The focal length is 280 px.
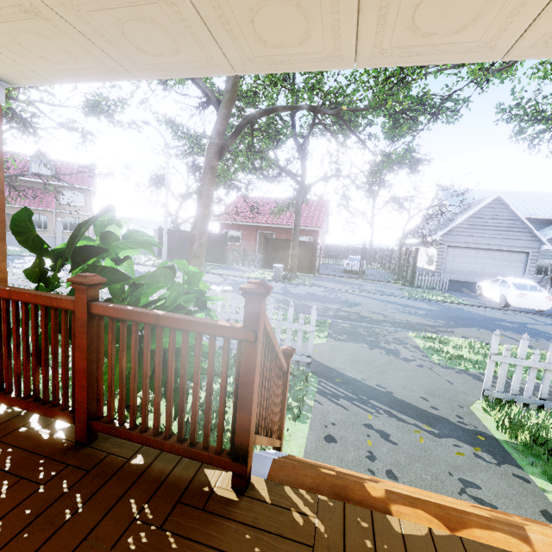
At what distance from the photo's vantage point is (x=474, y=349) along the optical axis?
7.17 metres

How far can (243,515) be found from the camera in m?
1.41

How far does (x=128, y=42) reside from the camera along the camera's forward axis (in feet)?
6.95

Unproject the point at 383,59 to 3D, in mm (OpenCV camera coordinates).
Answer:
(798, -1612, 2051)

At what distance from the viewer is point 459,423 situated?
3.74m

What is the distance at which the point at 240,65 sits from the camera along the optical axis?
7.50 ft

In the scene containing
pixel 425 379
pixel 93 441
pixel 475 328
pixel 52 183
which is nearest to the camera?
pixel 93 441

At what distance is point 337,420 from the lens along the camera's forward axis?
353 cm

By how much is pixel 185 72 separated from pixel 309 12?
49.9 inches

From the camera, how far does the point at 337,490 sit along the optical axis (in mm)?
1646

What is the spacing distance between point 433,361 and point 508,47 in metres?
5.67

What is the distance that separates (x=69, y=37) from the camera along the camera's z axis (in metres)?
2.12

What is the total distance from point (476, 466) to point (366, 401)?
4.61 ft

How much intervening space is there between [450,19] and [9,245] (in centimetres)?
2931

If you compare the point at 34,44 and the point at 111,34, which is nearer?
the point at 111,34

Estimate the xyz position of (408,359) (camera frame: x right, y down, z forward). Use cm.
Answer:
(288, 181, 600)

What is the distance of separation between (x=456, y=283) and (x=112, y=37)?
22078 mm

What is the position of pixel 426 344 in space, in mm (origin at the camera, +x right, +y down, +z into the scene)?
(3741, 1704, 6859)

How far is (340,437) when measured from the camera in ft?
10.5

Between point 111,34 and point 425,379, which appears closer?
point 111,34

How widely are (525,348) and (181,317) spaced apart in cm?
510

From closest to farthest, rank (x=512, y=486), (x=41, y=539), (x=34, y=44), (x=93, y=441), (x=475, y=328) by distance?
(x=41, y=539) → (x=93, y=441) → (x=34, y=44) → (x=512, y=486) → (x=475, y=328)
